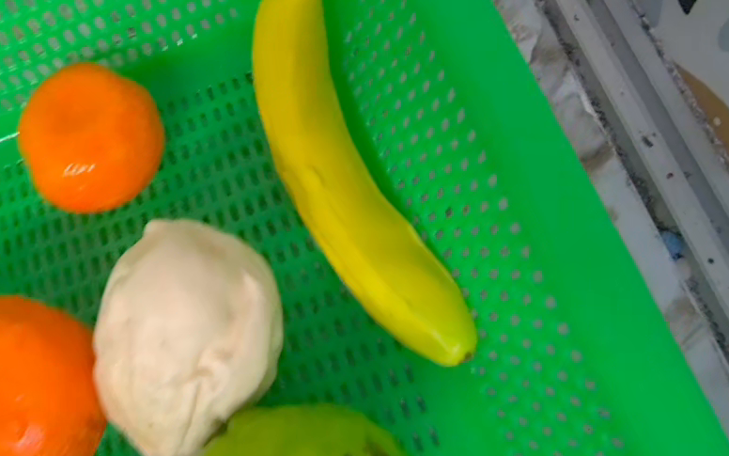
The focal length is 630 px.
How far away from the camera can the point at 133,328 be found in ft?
0.646

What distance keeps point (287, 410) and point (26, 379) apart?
3.60 inches

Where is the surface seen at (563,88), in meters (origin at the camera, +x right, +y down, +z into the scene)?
(0.083, -0.058, 0.305)

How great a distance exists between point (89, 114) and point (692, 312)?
0.816ft

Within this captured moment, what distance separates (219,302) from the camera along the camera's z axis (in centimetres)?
20.3

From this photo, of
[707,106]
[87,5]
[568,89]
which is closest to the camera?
[87,5]

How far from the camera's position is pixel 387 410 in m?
0.265

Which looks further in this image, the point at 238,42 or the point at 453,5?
the point at 238,42

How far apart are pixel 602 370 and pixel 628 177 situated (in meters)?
0.136

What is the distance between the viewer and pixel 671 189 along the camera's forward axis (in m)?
0.315

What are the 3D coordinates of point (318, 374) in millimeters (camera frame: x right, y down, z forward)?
(-21, 56, 264)

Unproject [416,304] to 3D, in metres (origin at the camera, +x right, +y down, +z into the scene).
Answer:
(0.015, 0.025, 0.238)

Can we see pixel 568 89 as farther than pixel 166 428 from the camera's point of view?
Yes

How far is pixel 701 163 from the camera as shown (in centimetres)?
34.8

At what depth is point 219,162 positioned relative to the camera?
284mm

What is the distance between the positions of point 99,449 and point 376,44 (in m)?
0.188

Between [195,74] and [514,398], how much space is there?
0.186 metres

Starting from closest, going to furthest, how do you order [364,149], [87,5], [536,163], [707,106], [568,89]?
[536,163] → [87,5] → [364,149] → [568,89] → [707,106]

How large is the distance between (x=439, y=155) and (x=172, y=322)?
108mm

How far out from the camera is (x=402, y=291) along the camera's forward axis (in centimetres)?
23.9

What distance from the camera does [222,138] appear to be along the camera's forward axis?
0.936 feet

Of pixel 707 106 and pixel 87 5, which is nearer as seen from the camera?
pixel 87 5

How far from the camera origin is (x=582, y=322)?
18.6cm
